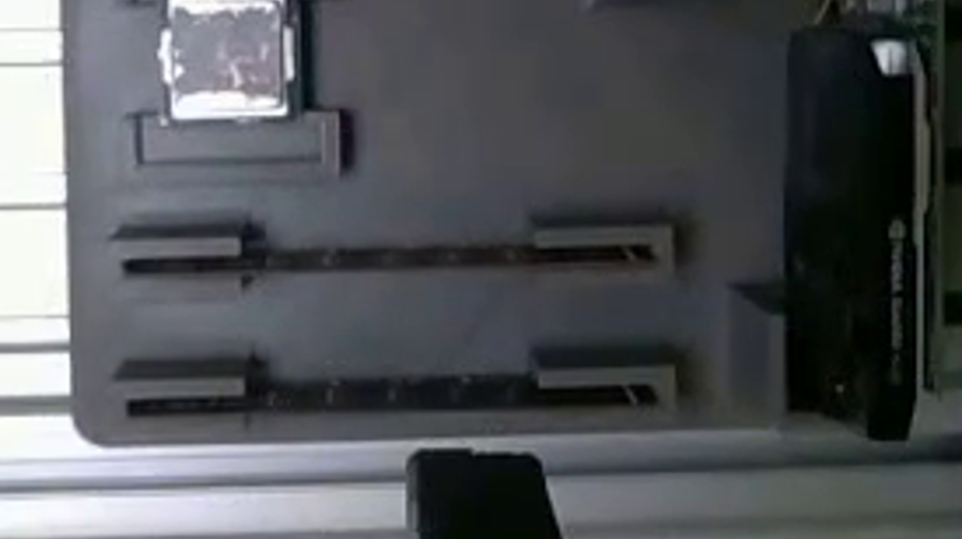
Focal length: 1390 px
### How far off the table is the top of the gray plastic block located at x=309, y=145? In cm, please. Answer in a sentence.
The top of the gray plastic block located at x=309, y=145 is 1.9 centimetres above the table.

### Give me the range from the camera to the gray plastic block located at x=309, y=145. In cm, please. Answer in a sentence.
Seen from the camera, the gray plastic block located at x=309, y=145 lies at a depth of 36.1 centimetres.

